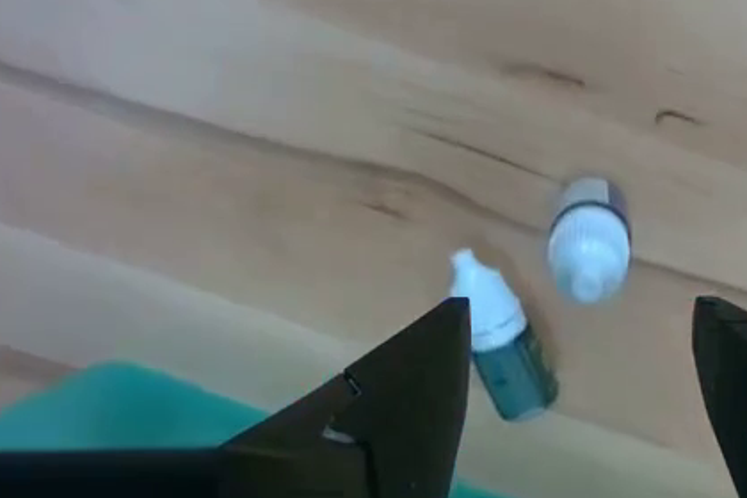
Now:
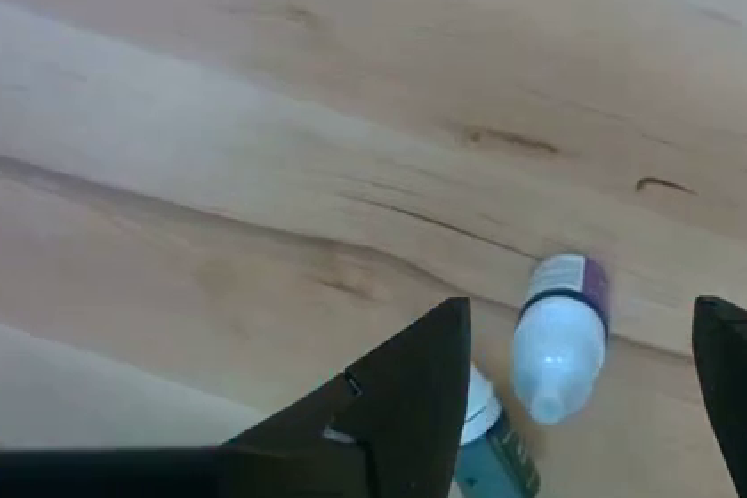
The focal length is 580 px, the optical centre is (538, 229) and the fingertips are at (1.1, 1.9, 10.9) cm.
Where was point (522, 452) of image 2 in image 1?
[545, 361]
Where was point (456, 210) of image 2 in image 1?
[491, 138]
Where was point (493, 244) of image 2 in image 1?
[524, 170]
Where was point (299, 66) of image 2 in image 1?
[354, 3]
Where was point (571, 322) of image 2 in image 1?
[600, 227]
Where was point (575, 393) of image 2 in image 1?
[609, 280]
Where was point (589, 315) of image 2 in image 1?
[615, 221]
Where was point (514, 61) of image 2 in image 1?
[550, 2]
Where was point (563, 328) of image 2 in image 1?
[593, 231]
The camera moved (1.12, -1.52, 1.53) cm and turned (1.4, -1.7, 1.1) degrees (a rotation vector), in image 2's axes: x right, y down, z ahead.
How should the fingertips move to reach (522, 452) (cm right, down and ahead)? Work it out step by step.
In image 1: (545, 361)
Lens distortion: small
Without the rotation = (545, 361) rotated by (-1.4, 1.7, -1.1) degrees = (565, 376)
Parallax in y = 376 - 452 = -76 px
Pixels from centre = 376 - 229 = 147 px
Depth = (focal length · move down - pixels from centre · move ahead) / parallax = (580 · (-1.52) - 147 · 1.53) / (-76) = (-881.6 - 224.91) / (-76) = -1106.51 / (-76) = 14.6 cm
Right of the camera = (x - centre x) · depth / focal length = (522 - 538) · 14.6 / 580 = -0.4 cm
Down from the camera = (y - centre y) · depth / focal length = (452 - 229) · 14.6 / 580 = 5.6 cm
Offset = (right, down, depth) - fingertips = (-0.4, 5.6, 14.6) - (1.1, 1.9, 10.9) = (-1.5, 3.7, 3.7) cm
Between the fingers? no
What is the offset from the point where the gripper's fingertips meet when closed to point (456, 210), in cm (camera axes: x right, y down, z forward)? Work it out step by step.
In image 1: (491, 138)
Lens distortion: small
Without the rotation = (491, 138) rotated by (-1.4, 1.7, -1.1) degrees = (507, 153)
Parallax in y = 153 - 210 = -57 px
Pixels from centre = 153 - 229 = -76 px
Depth = (focal length · move down - pixels from centre · move ahead) / parallax = (580 · (-1.52) - (-76) · 1.53) / (-57) = (-881.6 - (-116.28)) / (-57) = -765.32 / (-57) = 13.4 cm
Right of the camera = (x - centre x) · depth / focal length = (456 - 538) · 13.4 / 580 = -1.9 cm
Down from the camera = (y - centre y) · depth / focal length = (210 - 229) · 13.4 / 580 = -0.4 cm
Offset = (right, down, depth) - fingertips = (-1.9, -0.4, 13.4) - (1.1, 1.9, 10.9) = (-3.0, -2.3, 2.5) cm
Between the fingers? no
